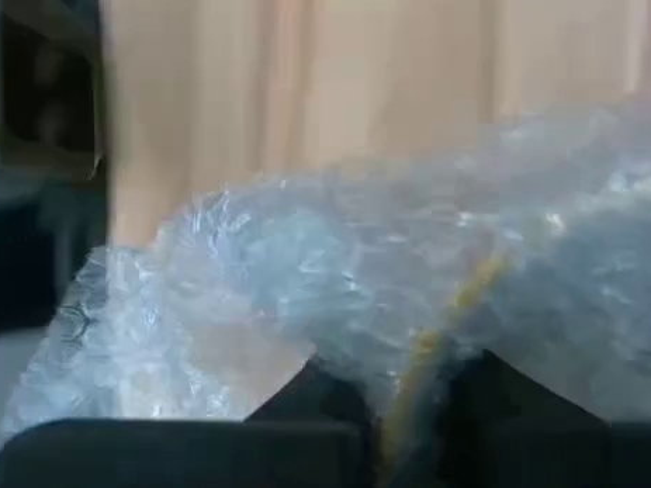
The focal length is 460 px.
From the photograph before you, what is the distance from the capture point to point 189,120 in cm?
16.9

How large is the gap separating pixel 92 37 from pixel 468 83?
0.136 metres

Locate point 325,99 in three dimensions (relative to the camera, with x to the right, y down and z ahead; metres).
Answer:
(0.000, -0.052, 0.163)

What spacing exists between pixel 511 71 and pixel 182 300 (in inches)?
5.24

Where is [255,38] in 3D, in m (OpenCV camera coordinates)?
(-0.025, -0.074, 0.165)

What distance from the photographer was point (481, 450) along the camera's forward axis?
0.188ft

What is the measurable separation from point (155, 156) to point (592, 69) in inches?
6.26

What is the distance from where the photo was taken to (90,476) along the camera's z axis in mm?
36

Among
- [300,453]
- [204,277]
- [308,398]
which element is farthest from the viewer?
[204,277]

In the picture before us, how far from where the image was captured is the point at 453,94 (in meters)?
0.158

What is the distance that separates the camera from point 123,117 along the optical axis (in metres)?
0.170

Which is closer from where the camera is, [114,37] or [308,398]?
[308,398]

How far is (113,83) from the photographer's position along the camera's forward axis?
0.556 feet

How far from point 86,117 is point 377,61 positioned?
0.106 metres

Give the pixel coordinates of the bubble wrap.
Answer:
(482,298)

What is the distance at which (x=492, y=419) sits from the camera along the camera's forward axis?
0.057 metres

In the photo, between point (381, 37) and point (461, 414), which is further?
point (381, 37)

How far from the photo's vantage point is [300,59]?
0.537 ft
